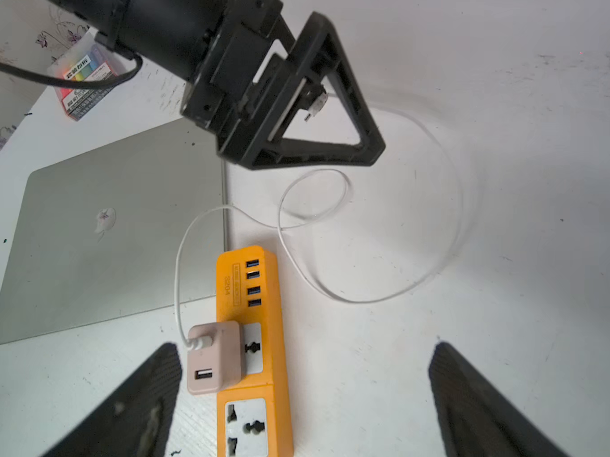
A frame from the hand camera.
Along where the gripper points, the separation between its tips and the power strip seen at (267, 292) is 14 centimeters.
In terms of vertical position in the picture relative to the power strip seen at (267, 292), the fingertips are further down.
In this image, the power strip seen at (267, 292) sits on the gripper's left.
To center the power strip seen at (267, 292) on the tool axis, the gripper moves 3 centimeters to the left and 11 centimeters down.
